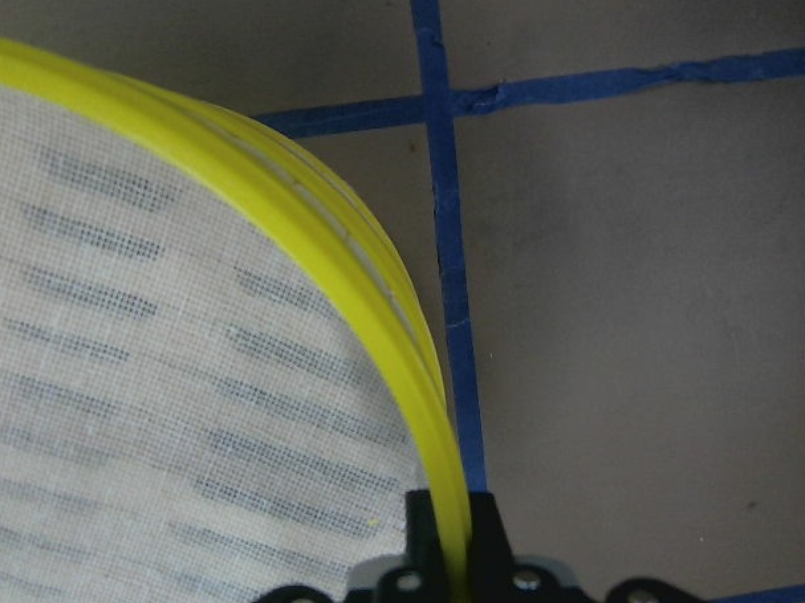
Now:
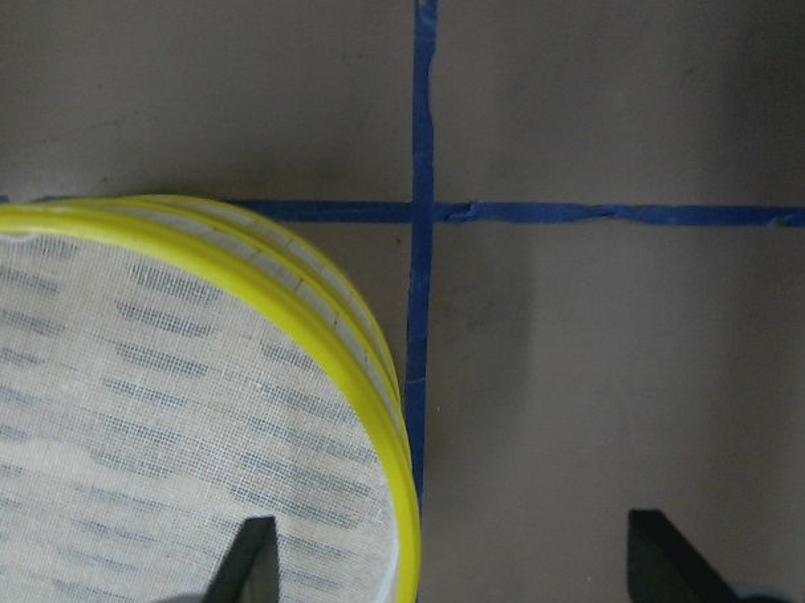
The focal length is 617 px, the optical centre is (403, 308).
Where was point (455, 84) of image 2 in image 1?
out of view
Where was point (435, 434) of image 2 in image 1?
[490, 387]
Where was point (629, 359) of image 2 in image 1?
[722, 261]
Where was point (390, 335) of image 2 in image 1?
[418, 271]
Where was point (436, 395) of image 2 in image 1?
[486, 339]
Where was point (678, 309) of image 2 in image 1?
[777, 188]
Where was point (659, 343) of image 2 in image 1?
[758, 236]
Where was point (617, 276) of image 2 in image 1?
[695, 155]
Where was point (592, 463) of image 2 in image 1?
[689, 398]
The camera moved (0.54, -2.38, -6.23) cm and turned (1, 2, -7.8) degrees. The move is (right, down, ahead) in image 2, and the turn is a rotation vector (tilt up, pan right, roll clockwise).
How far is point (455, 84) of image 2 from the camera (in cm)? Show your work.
In image 1: out of view, so can't triangulate
Depth ~ 28.1 cm
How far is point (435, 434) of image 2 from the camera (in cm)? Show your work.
In image 1: (490, 387)
Lens distortion: small
Without the rotation = (490, 387) rotated by (-1, -2, 7.8) degrees = (456, 407)
Disparity in y = 407 - 434 = -27 px
Pixels from centre = 407 - 308 = 99 px
Depth = (focal length * move down - pixels from centre * move ahead) / disparity = (617 * (-2.38) - 99 * (-6.23)) / (-27) = (-1468.46 - (-616.77)) / (-27) = -851.69 / (-27) = 31.5 cm
